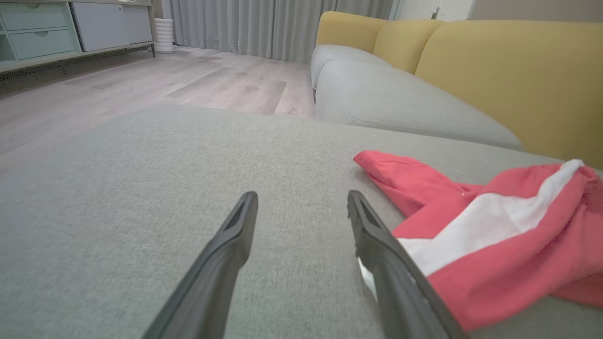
1. Need depth of point (525, 264) from the camera. Use inches. No need to be exact. Spell it out.
six inches
2. Guess how far point (199, 154) is from the lens. Use inches. No need to be exact. Spell it out.
eleven inches
3. Point (204, 103): less than 100 inches from camera?
yep
4. How far from point (471, 214) is point (386, 285) in inches? No need to be exact. Spell it out.
five inches
5. Guess how far point (471, 214) is from the lens. Use inches. No need to be exact. Spell it out.
seven inches
